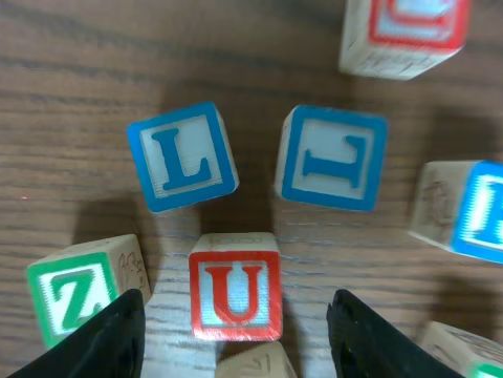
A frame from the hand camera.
If the fingers spread to 2 cm, is the cube at (x=332, y=140) narrow enough for them?
no
Horizontal centring check: should the cube at (x=332, y=140) move left or right, with the camera held still?
left
